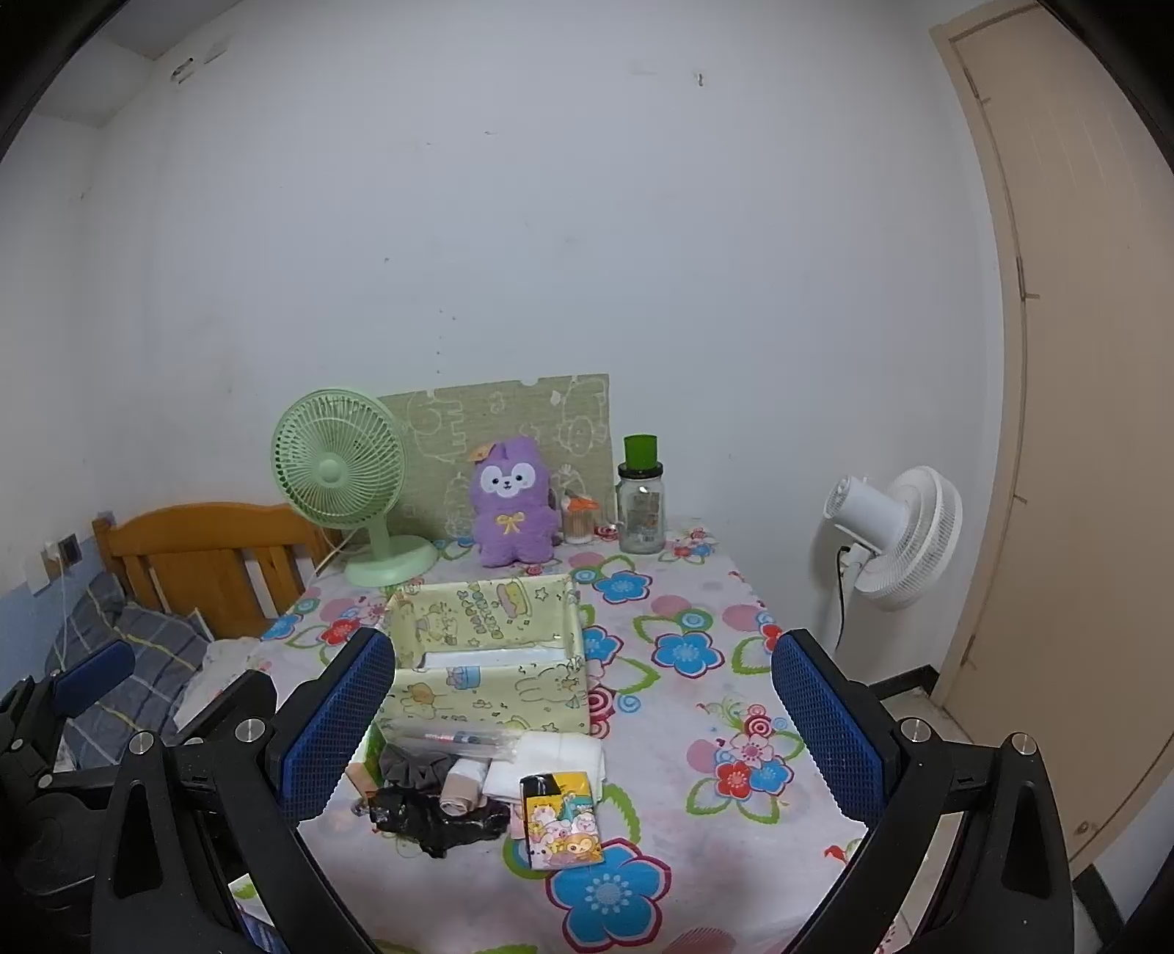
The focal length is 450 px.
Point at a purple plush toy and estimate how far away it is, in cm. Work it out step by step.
Pixel: (515, 525)
Edges: (471, 503), (548, 497)
Size in pixels = sqrt((548 - 471)^2 + (503 - 497)^2) = 77 px
Actual size ≈ 12.9 cm
Distance = focal length * actual size / size in pixels = 450 * 12.9 / 77 = 75.4 cm
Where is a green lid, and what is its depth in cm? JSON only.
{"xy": [637, 445], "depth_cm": 68.1}
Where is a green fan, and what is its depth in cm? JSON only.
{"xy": [340, 465], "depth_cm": 56.3}
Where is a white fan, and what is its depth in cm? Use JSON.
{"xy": [907, 528], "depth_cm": 67.1}
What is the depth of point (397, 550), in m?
0.758
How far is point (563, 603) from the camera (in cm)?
47.2
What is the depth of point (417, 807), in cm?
25.9
